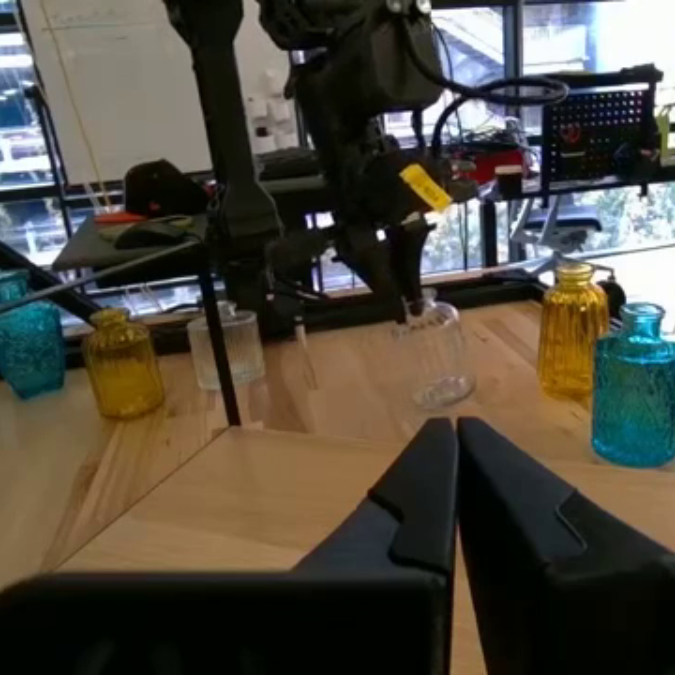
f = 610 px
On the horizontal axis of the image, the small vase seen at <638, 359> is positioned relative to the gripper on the right.
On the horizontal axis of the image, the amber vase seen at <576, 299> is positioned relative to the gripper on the right.
